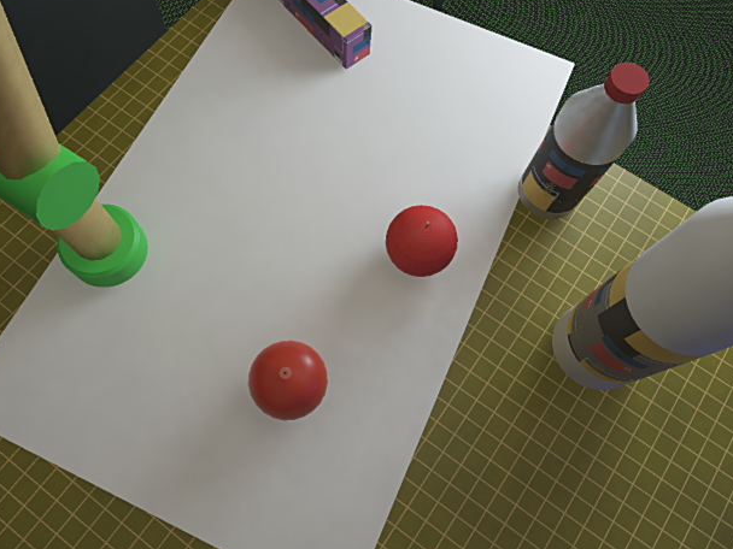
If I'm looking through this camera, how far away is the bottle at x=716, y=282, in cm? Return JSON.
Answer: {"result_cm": 35.3}
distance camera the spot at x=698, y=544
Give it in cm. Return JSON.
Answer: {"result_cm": 52.9}
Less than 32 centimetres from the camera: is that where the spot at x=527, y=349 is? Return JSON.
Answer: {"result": false}
